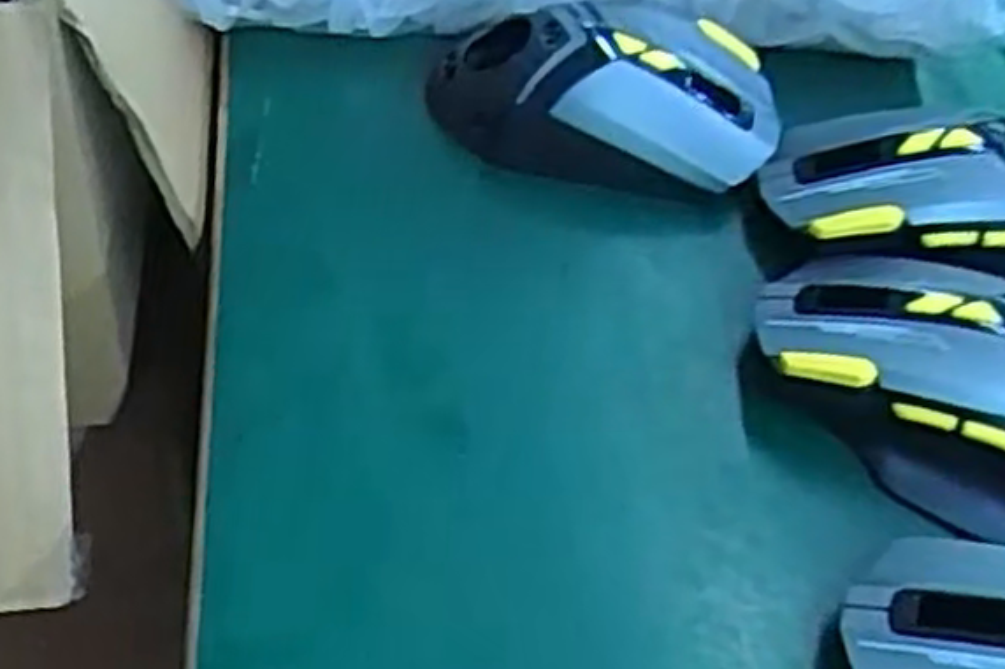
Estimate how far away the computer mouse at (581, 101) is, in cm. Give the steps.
Opposite edges: (428, 73), (782, 135)
Real size ~ 12.6 cm
Size in pixels = sqrt((782 - 428)**2 + (135 - 73)**2) = 359 px
Focal length ~ 1210 px
Distance = focal length * real size / size in pixels = 1210 * 12.6 / 359 = 42.5 cm
